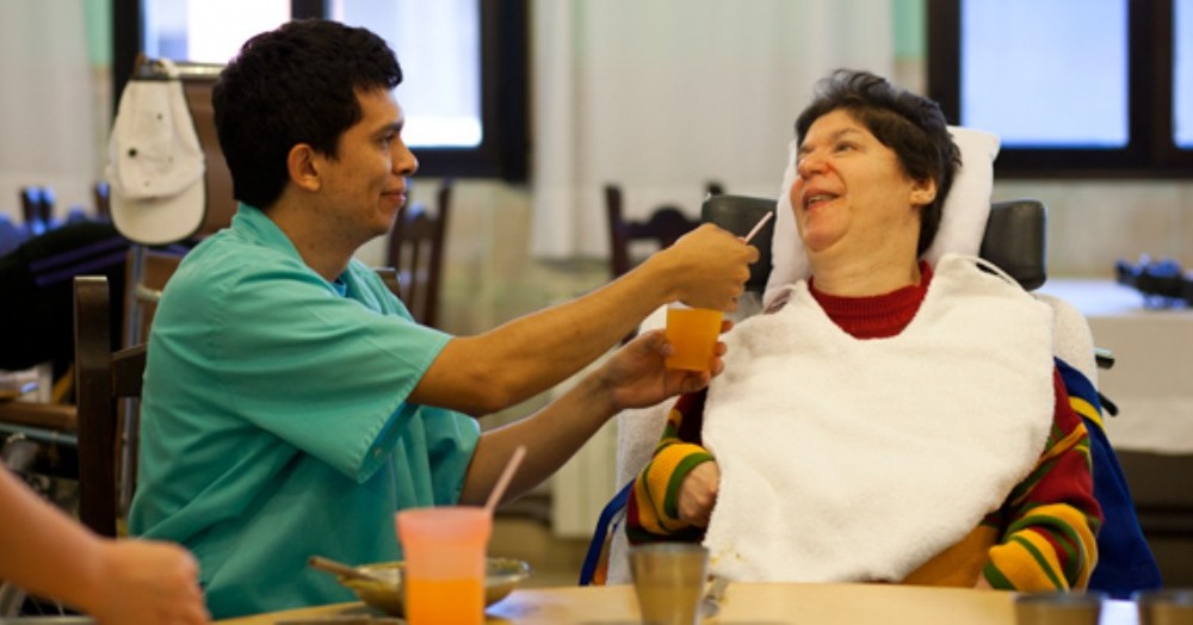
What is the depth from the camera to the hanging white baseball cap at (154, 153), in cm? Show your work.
Edges: (158, 61), (157, 245)
Physical size across the view ~ 26.2 cm
Apparent size = sqrt((158 - 157)**2 + (245 - 61)**2) = 184 px
Focal length ~ 4390 px
Distance = focal length * physical size / apparent size = 4390 * 26.2 / 184 = 625.1 cm
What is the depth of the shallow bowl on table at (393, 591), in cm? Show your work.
Edges: (337, 580), (530, 572)
Physical size across the view ~ 19.5 cm
Apparent size = sqrt((530 - 337)**2 + (580 - 572)**2) = 193 px
Distance = focal length * physical size / apparent size = 4390 * 19.5 / 193 = 443.5 cm
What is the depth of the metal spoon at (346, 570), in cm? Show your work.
Edges: (308, 560), (392, 583)
Physical size across the view ~ 8.7 cm
Apparent size = sqrt((392 - 308)**2 + (583 - 560)**2) = 87 px
Distance = focal length * physical size / apparent size = 4390 * 8.7 / 87 = 439.0 cm
